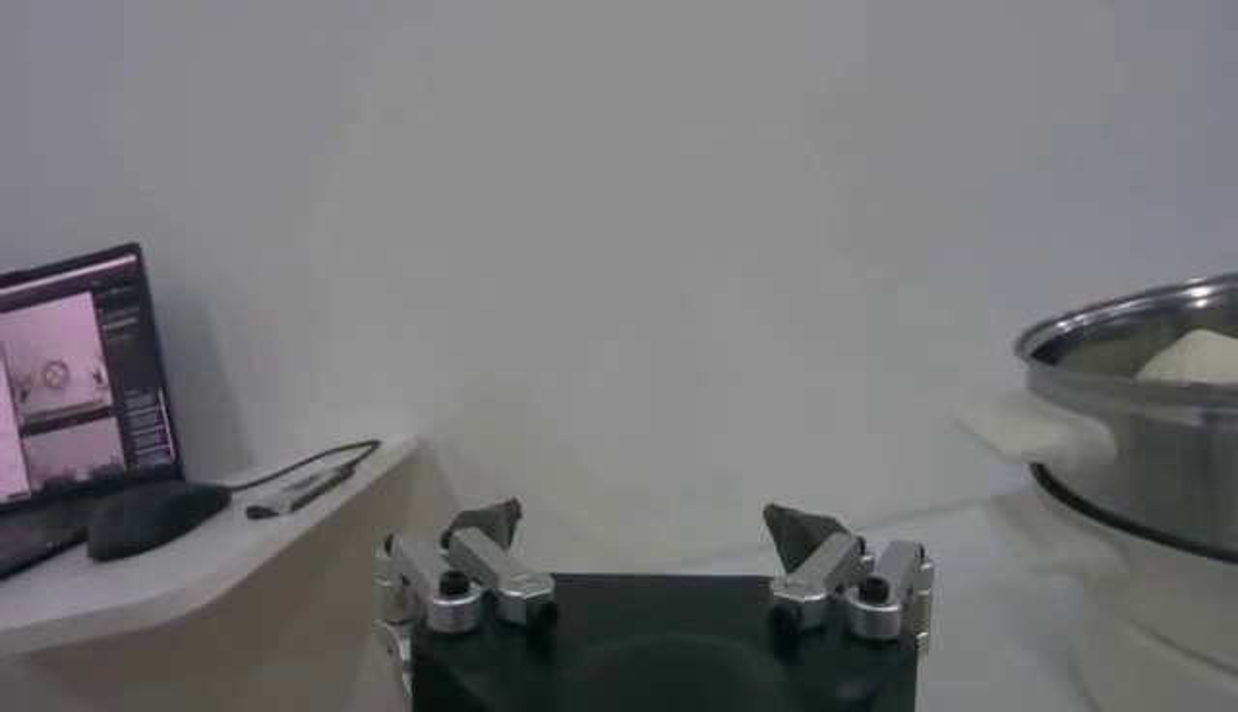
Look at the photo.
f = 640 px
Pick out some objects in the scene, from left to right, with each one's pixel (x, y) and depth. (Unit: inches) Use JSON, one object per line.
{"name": "laptop", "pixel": [86, 413], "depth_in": 25.5}
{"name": "black computer mouse", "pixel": [142, 519], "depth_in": 17.9}
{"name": "metal steamer pot", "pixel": [1136, 500], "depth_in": 11.2}
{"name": "white electric cooker", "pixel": [1157, 623], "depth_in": 11.7}

